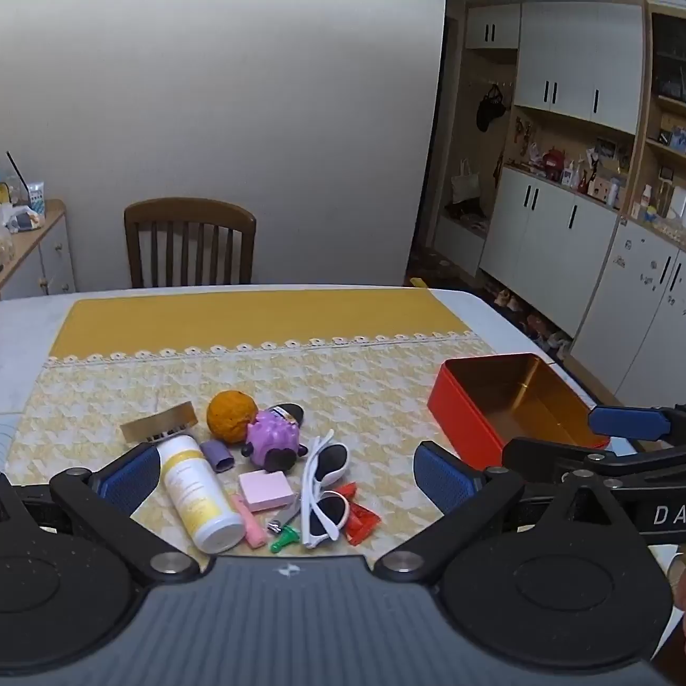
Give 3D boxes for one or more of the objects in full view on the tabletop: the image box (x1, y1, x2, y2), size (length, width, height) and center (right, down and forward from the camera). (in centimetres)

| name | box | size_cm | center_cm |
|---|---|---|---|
| white sunglasses | [301, 430, 350, 549] | [11.2, 4.1, 3.0] | [-1.5, 13.6, 34.3] |
| red plastic wrapper | [344, 503, 381, 546] | [2.8, 2.6, 2.2] | [1.8, 16.2, 32.1] |
| purple toy | [242, 408, 307, 472] | [5.1, 4.8, 4.6] | [-6.5, 10.1, 36.7] |
| orange fruit | [207, 390, 258, 444] | [4.5, 3.8, 5.2] | [-11.1, 8.1, 37.9] |

